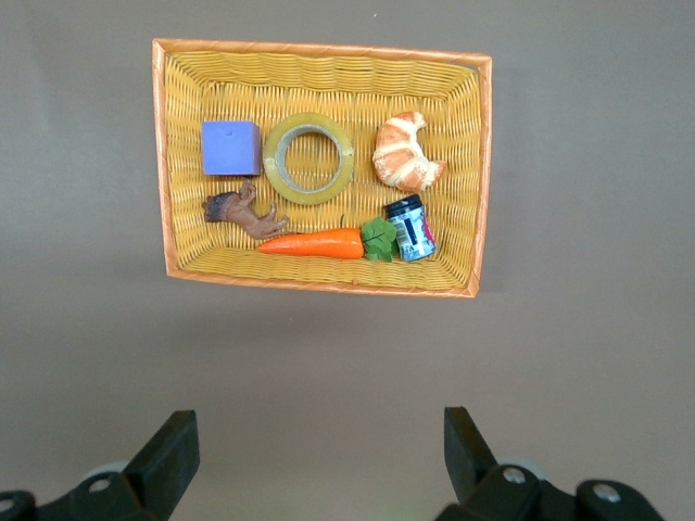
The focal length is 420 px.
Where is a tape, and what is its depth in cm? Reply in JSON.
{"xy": [295, 125], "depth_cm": 50.4}
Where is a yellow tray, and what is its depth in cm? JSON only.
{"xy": [262, 81], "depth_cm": 53.0}
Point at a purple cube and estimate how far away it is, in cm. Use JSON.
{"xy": [230, 141], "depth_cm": 49.7}
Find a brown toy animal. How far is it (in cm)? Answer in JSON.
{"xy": [228, 206], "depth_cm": 53.9}
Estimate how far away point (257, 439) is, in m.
0.621
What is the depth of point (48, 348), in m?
0.611
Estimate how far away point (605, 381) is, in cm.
59.1
